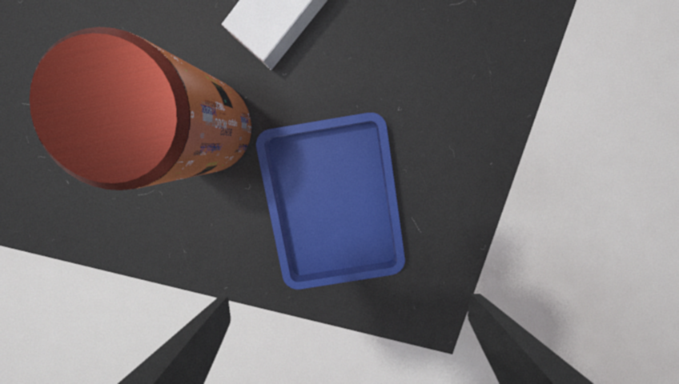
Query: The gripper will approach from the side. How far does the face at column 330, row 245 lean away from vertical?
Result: 90°
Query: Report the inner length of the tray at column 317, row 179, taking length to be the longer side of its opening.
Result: 11.7cm
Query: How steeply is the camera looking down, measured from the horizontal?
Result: 81°
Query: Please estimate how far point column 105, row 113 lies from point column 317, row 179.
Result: 14.3cm
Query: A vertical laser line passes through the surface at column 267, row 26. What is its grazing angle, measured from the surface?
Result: 90°
